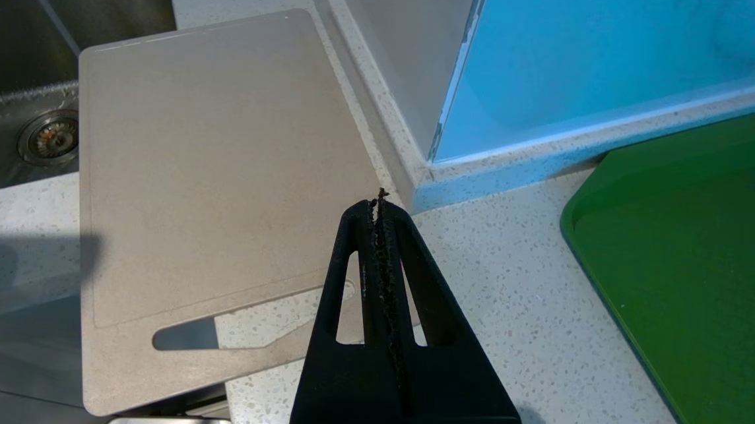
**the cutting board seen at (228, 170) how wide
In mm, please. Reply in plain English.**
From the image, the width of the cutting board seen at (228, 170) is estimated at 247 mm.

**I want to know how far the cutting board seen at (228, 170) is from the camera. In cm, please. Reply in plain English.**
Seen from the camera, the cutting board seen at (228, 170) lies at a depth of 37.1 cm.

